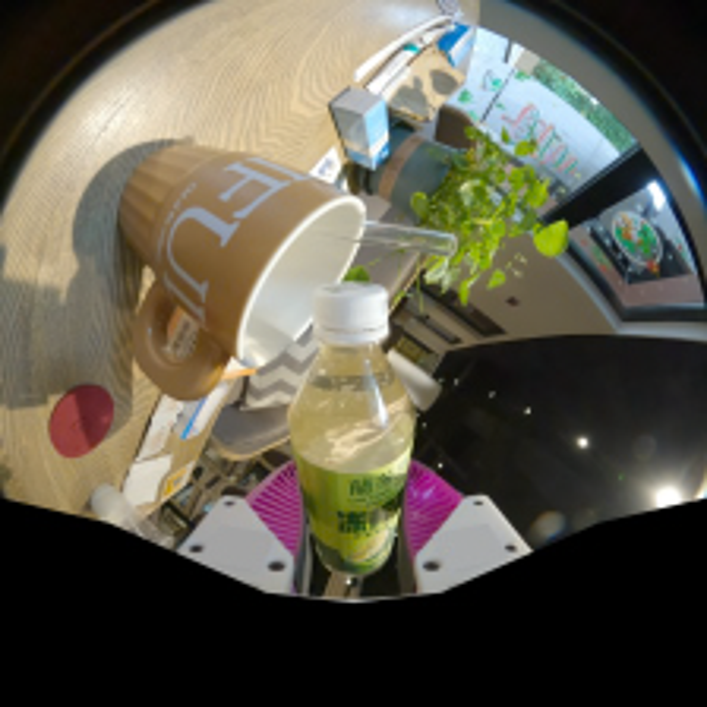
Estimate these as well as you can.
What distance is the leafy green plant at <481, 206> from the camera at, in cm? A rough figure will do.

About 27 centimetres

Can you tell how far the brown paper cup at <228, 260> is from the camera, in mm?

About 76 millimetres

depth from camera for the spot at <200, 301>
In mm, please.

About 86 millimetres

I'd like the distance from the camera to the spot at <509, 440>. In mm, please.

About 2803 millimetres

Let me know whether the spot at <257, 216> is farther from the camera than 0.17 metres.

No

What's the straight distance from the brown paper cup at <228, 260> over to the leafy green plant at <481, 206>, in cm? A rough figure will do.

About 31 centimetres

